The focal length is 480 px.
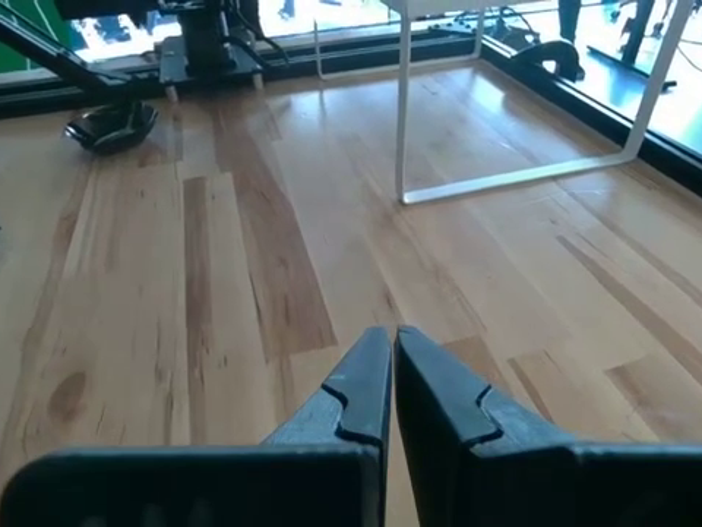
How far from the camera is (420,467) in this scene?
0.081 metres

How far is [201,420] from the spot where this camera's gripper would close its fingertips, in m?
0.175

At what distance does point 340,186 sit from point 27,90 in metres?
0.449

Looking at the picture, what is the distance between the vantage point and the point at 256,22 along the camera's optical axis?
629mm

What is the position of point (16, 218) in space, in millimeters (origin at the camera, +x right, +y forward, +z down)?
(-283, 397, -38)

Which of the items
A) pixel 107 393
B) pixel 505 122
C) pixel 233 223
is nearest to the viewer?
pixel 107 393

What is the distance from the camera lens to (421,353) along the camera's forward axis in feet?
0.292

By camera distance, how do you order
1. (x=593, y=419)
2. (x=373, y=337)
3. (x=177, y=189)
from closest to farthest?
1. (x=373, y=337)
2. (x=593, y=419)
3. (x=177, y=189)

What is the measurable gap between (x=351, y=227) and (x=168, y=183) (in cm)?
18.4

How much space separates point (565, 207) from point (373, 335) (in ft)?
1.093

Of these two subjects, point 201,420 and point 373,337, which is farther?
point 201,420

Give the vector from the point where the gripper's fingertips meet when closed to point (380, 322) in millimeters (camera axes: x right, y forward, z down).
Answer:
(8, 184, 18)

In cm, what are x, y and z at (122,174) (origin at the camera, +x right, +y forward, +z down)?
(-21.7, 44.7, -8.4)

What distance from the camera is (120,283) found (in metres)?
0.329

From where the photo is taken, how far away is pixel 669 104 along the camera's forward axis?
2.446 meters

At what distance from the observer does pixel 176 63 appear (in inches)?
23.63

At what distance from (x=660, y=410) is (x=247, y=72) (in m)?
0.547

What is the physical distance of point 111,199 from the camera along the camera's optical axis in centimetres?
41.4

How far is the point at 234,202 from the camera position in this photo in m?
0.402

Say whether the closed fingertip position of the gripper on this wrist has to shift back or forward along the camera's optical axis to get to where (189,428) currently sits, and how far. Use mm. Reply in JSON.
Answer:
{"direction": "forward", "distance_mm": 134}

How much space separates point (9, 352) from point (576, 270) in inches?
14.48

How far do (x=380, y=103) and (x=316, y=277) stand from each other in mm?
303

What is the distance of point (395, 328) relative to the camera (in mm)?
290

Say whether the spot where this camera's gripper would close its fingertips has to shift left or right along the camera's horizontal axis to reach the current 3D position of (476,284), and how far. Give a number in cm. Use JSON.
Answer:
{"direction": "right", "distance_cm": 7.3}

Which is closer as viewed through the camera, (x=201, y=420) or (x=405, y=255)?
(x=201, y=420)

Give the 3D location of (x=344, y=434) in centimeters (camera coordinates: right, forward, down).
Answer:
(-0.1, 6.0, 2.2)

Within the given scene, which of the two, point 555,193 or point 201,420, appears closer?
point 201,420
